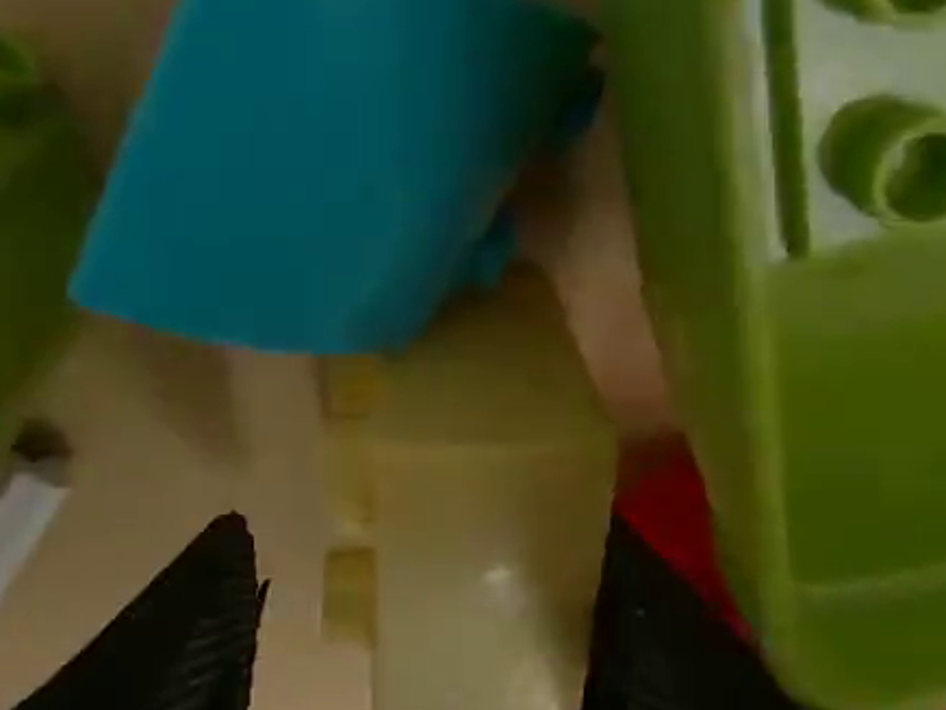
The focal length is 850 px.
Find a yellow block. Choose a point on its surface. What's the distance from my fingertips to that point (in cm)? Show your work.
Where the fingertips would meet: pixel (415, 552), depth ≈ 9.5 cm
Yellow block: pixel (491, 520), depth ≈ 7.1 cm
Ahead = object depth − fingertip depth = 7.1 − 9.5 = -2.4 cm
Right of the fingertips ≈ 0.6 cm
Down from the fingertips ≈ -1.1 cm
Straight-line distance = √(ahead² + right² + down²) = √((-2.4)² + 0.6² + (-1.1)²) = 2.7 cm
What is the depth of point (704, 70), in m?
0.041
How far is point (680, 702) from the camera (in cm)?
6.0
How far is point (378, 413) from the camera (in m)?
0.071
